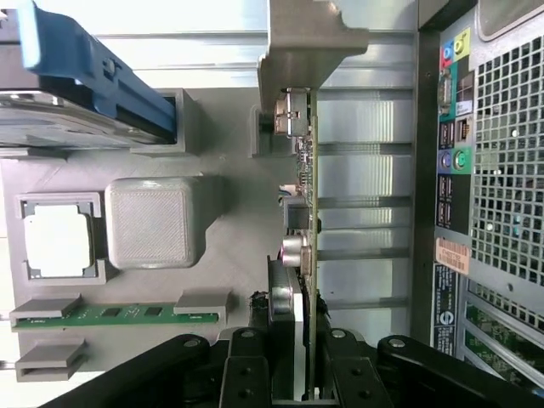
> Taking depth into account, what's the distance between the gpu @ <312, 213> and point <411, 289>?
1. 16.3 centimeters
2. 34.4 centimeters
1
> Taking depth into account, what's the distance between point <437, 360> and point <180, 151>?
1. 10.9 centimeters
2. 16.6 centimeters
2
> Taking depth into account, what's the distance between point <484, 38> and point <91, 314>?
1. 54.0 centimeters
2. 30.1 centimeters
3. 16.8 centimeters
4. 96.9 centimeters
2
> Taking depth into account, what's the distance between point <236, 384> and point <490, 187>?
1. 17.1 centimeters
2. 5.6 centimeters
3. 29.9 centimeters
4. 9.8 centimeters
1
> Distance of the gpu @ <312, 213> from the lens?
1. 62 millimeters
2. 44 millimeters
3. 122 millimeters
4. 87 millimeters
3
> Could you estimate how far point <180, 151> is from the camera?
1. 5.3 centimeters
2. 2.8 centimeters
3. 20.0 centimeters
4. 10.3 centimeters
3
